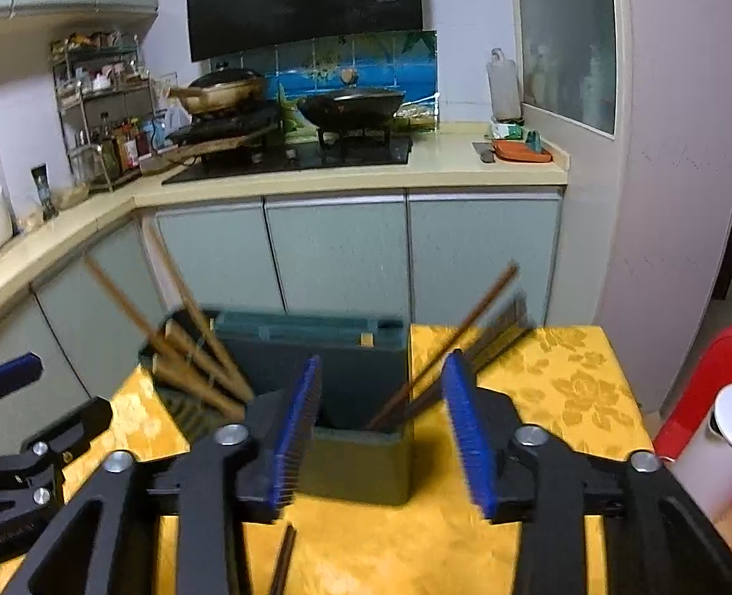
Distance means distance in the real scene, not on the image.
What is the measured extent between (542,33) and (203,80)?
1018mm

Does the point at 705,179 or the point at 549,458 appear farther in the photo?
the point at 705,179

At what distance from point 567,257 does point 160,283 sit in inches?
46.66

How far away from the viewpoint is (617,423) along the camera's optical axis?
34.4 centimetres

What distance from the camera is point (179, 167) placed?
1238 millimetres

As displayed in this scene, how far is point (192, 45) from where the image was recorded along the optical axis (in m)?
1.093

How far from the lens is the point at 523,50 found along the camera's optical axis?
1061 mm

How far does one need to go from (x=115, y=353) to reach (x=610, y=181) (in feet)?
4.161

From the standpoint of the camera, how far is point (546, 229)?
0.881 meters

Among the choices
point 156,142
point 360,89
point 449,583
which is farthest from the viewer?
point 156,142

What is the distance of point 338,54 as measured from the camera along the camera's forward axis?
1.191 metres

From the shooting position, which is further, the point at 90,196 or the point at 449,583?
the point at 90,196

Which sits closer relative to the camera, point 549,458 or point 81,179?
point 549,458

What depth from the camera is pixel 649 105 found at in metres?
0.460

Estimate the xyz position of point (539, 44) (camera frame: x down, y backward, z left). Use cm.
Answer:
(-73.3, -88.4, -50.7)

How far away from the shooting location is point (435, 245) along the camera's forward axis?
3.114 ft

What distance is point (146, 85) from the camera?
122.1 centimetres

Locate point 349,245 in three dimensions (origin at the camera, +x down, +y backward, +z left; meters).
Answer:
(-0.130, -0.979, 0.042)

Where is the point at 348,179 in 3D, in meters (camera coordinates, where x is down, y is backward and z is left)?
(-0.274, -0.885, 0.043)

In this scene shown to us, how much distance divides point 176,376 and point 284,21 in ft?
4.142

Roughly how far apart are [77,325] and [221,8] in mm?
1115

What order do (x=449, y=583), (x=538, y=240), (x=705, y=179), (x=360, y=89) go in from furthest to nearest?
1. (x=360, y=89)
2. (x=538, y=240)
3. (x=705, y=179)
4. (x=449, y=583)

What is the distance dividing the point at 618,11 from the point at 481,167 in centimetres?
50.0
